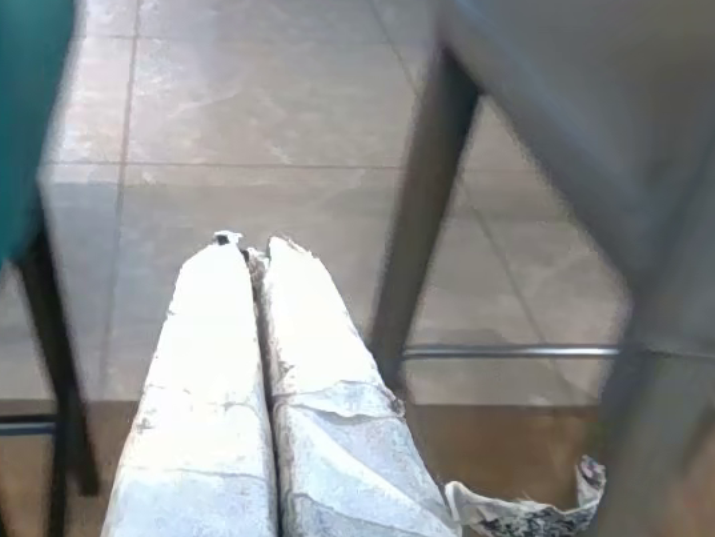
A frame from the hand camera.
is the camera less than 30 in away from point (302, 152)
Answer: no
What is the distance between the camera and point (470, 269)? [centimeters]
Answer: 140.2 cm
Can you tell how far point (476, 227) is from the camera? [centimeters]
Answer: 150.4 cm
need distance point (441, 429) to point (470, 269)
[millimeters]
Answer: 354 mm
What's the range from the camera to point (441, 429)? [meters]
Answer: 1.117 m
